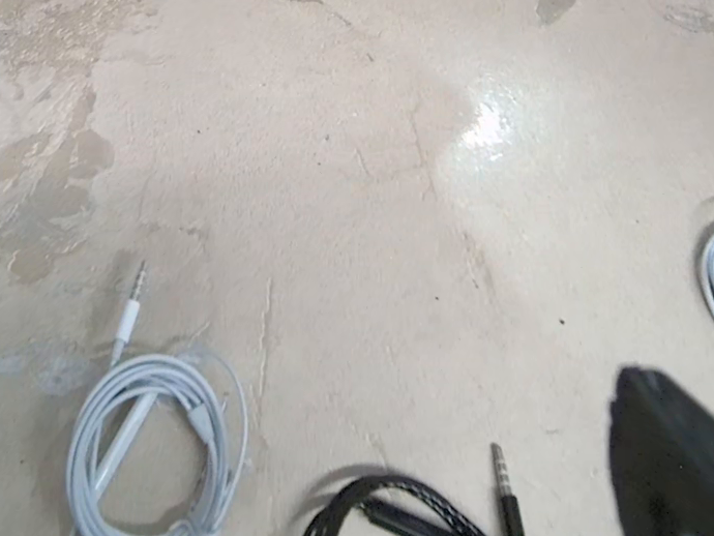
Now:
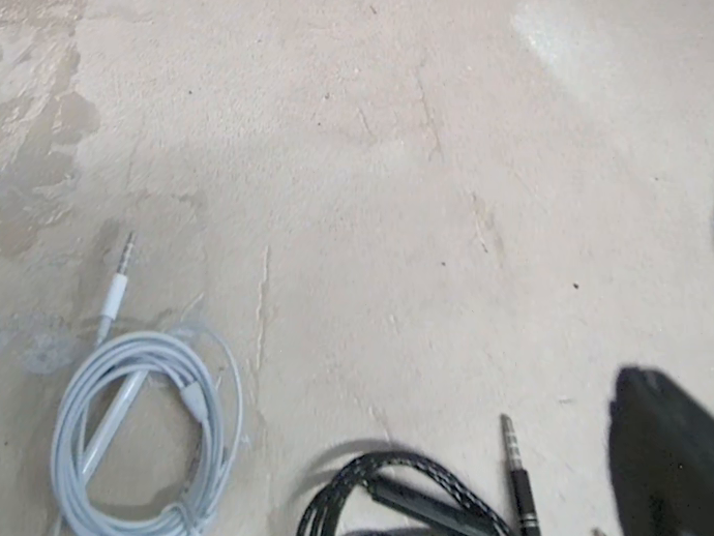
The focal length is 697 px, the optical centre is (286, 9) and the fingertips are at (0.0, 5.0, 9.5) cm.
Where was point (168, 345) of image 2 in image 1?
[176, 368]
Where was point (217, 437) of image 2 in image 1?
[222, 459]
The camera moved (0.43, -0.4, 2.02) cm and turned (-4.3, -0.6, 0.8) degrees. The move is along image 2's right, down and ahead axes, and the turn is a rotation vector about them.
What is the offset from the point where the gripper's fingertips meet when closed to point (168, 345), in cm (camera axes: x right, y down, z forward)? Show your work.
Match in image 1: (176, 368)
Lens distortion: small
Corrected for the turn = (176, 368) rotated by (4.3, 0.6, -0.8) degrees = (192, 305)
Disparity in y = 305 - 345 = -40 px
Pixels from centre = 305 - 9 = 296 px
Depth = (focal length · move down - pixels from centre · move ahead) / disparity = (697 · (-0.4) - 296 · 2.02) / (-40) = (-278.8 - 597.92) / (-40) = -876.72 / (-40) = 21.9 cm
Right of the camera ≈ -3.7 cm
Down from the camera ≈ 9.9 cm
From the fingertips = (right, down, depth) - fingertips = (-3.7, 9.9, 21.9) - (0.0, 5.0, 9.5) = (-3.7, 4.9, 12.4) cm
Would closing now pinch that exact spot? no
